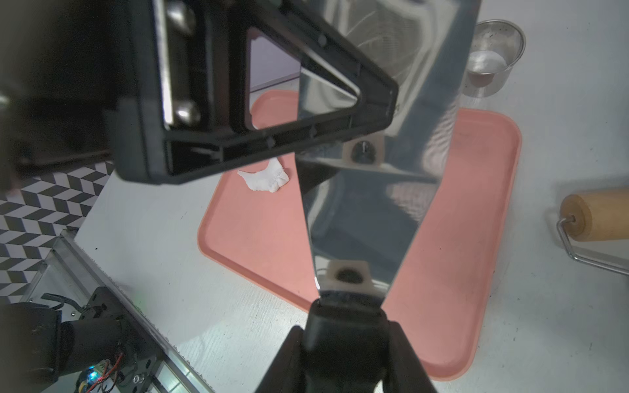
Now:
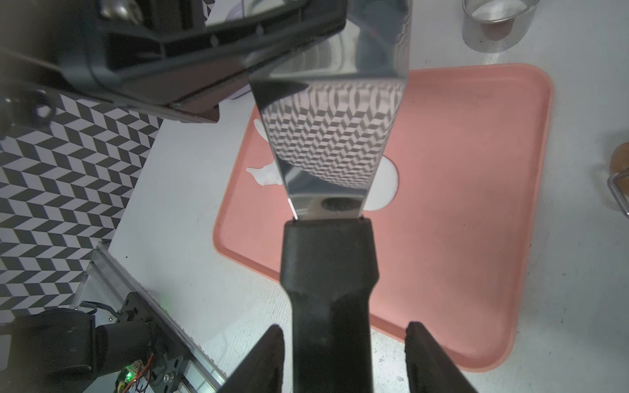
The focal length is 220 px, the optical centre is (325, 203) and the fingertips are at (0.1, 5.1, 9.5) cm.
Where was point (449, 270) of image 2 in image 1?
[425, 288]
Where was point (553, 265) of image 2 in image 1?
[510, 290]
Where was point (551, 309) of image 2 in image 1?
[506, 329]
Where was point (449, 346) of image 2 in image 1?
[422, 357]
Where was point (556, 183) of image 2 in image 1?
[517, 220]
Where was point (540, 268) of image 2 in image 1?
[500, 292]
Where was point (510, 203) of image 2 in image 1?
[480, 234]
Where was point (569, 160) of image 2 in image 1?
[529, 202]
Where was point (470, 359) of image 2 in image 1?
[438, 369]
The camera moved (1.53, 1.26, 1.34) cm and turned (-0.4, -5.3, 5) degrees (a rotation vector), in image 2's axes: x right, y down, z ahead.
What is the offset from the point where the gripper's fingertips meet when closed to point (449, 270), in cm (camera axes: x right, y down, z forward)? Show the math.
In image 1: (425, 288)
Lens distortion: small, but non-square pixels can throw off triangulation
Depth ≈ 20.0 cm
Right of the camera ≈ 11.3 cm
Down from the camera ≈ 5.7 cm
From the fingertips = (right, down, depth) − fingertips = (11.3, 5.7, 20.0) − (0.1, 5.1, 9.5) = (11.2, 0.6, 10.5) cm
Between the fingers? no
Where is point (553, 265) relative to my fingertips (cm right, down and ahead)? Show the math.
In image 1: (510, 290)
Lens distortion: small, but non-square pixels can throw off triangulation
Depth ≈ 17.4 cm
Right of the camera ≈ 18.1 cm
Down from the camera ≈ 4.5 cm
From the fingertips = (right, down, depth) − fingertips = (18.1, 4.5, 17.4) − (0.1, 5.1, 9.5) = (18.0, -0.6, 7.9) cm
Between the fingers? no
